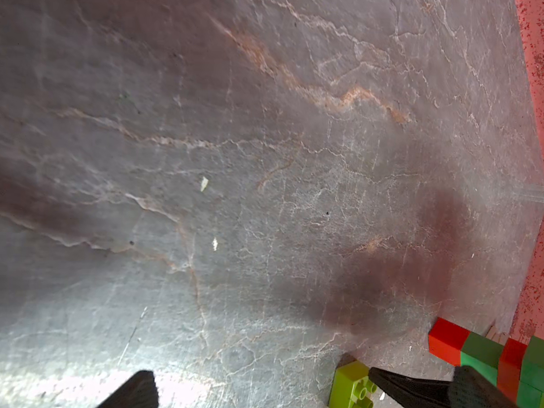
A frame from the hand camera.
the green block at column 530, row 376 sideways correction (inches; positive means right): 8.6
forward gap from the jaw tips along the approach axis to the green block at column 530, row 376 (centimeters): 13.1
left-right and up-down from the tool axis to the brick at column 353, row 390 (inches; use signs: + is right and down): [1.5, 5.3]
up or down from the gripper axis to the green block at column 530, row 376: down
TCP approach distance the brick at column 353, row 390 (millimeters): 90
